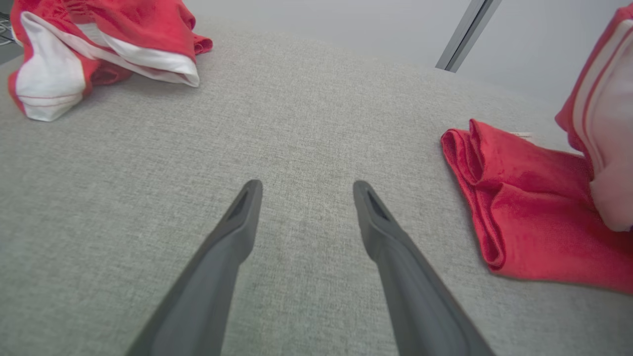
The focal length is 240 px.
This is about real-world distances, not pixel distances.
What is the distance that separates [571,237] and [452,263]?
0.286 feet

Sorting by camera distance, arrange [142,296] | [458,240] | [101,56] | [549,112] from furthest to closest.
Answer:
[549,112] → [101,56] → [458,240] → [142,296]

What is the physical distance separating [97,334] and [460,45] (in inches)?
31.58

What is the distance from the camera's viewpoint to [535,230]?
0.495 feet

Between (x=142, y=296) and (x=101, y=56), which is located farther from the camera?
(x=101, y=56)

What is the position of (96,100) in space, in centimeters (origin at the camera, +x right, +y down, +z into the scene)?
(-16.9, -5.4, 18.0)

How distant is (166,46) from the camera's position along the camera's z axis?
169 millimetres

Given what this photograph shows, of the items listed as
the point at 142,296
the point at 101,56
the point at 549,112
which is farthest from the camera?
the point at 549,112

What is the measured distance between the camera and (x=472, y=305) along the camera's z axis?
5.08 inches

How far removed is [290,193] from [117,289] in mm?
97

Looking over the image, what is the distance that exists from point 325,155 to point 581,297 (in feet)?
0.615

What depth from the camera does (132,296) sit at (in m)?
0.107

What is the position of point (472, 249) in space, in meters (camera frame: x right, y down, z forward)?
(0.097, 0.049, 0.149)

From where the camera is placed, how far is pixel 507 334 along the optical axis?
123 millimetres

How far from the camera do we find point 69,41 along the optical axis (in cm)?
16.3

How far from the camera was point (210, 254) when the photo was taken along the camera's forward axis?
0.070m

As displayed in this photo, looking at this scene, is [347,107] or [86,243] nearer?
[86,243]

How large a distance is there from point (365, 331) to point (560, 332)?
11.6 centimetres

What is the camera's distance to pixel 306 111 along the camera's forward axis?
0.684 feet

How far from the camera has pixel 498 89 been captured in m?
0.332

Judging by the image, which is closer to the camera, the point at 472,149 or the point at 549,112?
the point at 472,149

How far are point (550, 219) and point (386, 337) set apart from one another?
0.448 feet

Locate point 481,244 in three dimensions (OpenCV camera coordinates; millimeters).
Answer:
(102, 45, 147)
